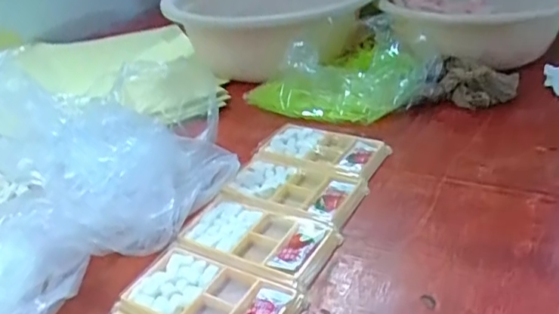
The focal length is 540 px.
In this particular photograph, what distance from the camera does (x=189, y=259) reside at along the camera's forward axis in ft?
1.504

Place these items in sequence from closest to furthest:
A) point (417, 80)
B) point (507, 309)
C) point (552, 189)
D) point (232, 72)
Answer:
point (507, 309), point (552, 189), point (417, 80), point (232, 72)

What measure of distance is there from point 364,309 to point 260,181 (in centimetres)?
19.1

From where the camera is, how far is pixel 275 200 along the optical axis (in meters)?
0.519

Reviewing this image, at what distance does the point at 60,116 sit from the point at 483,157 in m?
0.434

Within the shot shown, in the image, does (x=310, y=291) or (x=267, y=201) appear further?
(x=267, y=201)

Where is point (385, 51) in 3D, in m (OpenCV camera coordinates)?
(0.132, -0.131, 0.668)

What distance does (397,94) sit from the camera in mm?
650

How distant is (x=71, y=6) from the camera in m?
1.403

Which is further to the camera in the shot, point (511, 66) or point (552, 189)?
point (511, 66)

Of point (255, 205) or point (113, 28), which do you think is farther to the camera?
point (113, 28)

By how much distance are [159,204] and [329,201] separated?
6.31 inches

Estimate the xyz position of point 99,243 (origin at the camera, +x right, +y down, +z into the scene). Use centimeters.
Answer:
(-16.0, 7.7, 47.7)

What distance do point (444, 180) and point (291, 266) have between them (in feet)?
0.634

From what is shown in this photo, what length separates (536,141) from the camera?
22.50 inches

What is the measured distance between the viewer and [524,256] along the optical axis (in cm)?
43.7

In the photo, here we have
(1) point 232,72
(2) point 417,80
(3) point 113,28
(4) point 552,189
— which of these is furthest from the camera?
(3) point 113,28

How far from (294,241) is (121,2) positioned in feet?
3.480

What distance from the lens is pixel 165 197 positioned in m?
0.494

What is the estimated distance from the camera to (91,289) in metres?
0.461

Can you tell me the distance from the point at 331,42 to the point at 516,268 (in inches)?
15.37

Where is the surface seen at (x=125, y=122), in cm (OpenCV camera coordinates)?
(-14.2, -3.2, 49.4)

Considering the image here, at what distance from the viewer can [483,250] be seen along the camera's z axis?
45.3cm
